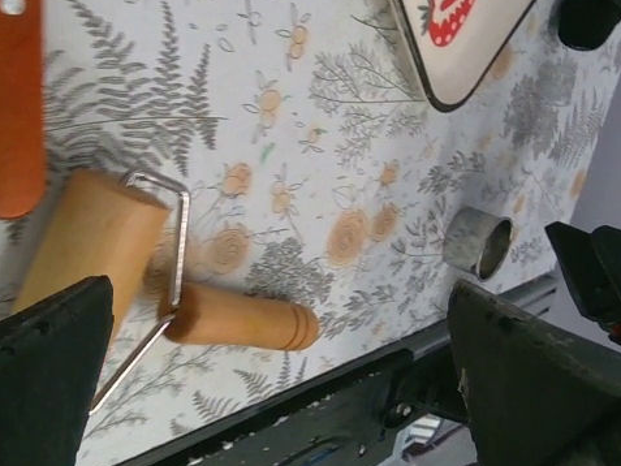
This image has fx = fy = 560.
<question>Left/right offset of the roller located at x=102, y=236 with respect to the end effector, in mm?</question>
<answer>left by 63 mm</answer>
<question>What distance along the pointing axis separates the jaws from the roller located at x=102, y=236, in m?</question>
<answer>about 0.043 m</answer>
